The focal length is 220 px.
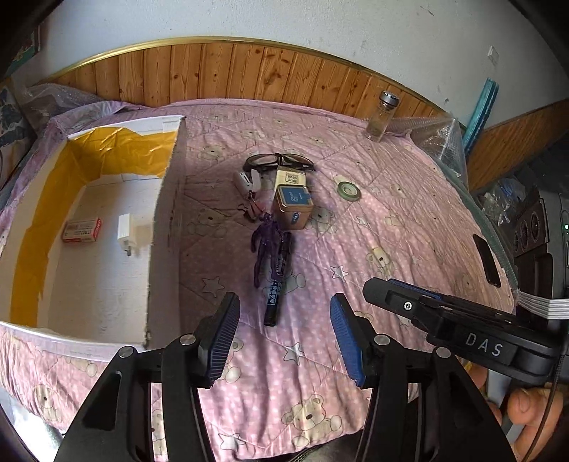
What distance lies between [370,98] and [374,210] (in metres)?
0.530

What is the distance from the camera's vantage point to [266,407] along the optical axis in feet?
0.594

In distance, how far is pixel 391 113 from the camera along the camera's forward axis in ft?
1.896

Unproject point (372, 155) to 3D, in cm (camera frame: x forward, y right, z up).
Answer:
(57.1, 26.0, 25.2)

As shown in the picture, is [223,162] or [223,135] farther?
[223,135]

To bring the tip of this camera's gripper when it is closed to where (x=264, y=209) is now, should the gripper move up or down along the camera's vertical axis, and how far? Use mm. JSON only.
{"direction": "up", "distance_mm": 85}

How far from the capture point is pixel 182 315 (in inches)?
8.78

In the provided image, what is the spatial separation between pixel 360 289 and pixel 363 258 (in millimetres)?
56

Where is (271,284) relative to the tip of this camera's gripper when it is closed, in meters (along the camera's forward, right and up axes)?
(0.135, -0.016, -0.019)

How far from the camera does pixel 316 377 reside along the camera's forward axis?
0.213 meters

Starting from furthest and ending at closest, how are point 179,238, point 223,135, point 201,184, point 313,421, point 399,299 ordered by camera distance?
point 223,135
point 201,184
point 179,238
point 313,421
point 399,299

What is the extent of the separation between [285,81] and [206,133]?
1.088 ft

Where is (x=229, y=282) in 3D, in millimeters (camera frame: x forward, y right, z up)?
(261, -68, -51)

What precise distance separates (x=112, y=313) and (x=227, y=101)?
0.646 metres

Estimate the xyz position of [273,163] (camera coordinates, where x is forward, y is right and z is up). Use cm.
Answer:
(39.6, -2.1, 14.7)

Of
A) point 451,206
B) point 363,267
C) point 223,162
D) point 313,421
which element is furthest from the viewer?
point 451,206

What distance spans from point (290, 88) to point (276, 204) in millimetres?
515

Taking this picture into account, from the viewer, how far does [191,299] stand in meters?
0.237

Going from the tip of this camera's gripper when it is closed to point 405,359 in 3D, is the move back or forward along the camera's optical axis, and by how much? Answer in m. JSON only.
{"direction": "back", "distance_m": 0.067}

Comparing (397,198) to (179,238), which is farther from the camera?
(397,198)

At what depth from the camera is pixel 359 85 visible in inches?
23.19

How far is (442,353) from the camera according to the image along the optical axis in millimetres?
61

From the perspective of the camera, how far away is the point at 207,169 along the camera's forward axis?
0.378 m

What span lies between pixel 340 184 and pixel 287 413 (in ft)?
1.311

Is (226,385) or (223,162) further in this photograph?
(223,162)

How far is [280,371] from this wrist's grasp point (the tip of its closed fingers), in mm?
134

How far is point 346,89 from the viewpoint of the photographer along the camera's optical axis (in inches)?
23.69
